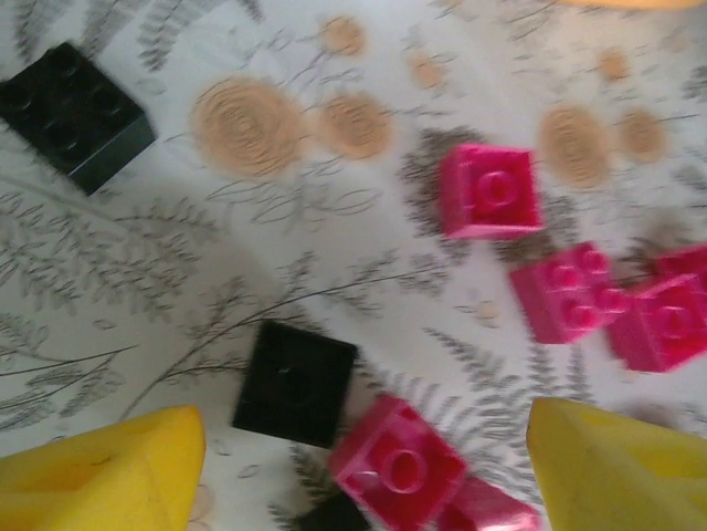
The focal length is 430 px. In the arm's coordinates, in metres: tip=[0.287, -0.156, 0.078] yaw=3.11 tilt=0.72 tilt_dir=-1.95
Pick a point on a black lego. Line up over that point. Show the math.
Black lego: pixel (294, 382)
Spot straight below the gripper: (329, 407)
Offset right in the picture ≈ -0.011 m
Offset up in the picture ≈ 0.007 m
Picture right, in the arm's axes = (cos(yaw), sin(yaw)) = (cos(3.11), sin(3.11)) = (-1.000, 0.032)
Picture up, in the arm's axes = (-sin(yaw), cos(yaw)) = (-0.032, -1.000)
Move = offset right * picture right + offset up * picture up = -0.011 * (-1.000, 0.032) + 0.007 * (-0.032, -1.000) = (0.011, -0.007) m
Goal = tip + move = (0.287, -0.156) + (0.011, -0.007) = (0.298, -0.163) m
Length of the move = sqrt(0.011^2 + (-0.007)^2) = 0.013 m
Lined up already (within 0.02 m)? 0.013 < 0.02, so yes
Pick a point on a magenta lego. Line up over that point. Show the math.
Magenta lego: pixel (398, 459)
Spot straight below the gripper: (329, 407)
Offset right in the picture ≈ 0.023 m
Offset up in the picture ≈ -0.018 m
Picture right, in the arm's axes = (cos(yaw), sin(yaw)) = (cos(3.11), sin(3.11)) = (-1.000, 0.032)
Picture up, in the arm's axes = (-sin(yaw), cos(yaw)) = (-0.032, -1.000)
Move = offset right * picture right + offset up * picture up = 0.023 * (-1.000, 0.032) + (-0.018) * (-0.032, -1.000) = (-0.022, 0.019) m
Goal = tip + move = (0.287, -0.156) + (-0.022, 0.019) = (0.265, -0.137) m
Length of the move = sqrt((-0.022)^2 + 0.019^2) = 0.029 m
Lined up already (within 0.02 m)? 0.029 >= 0.02, so no
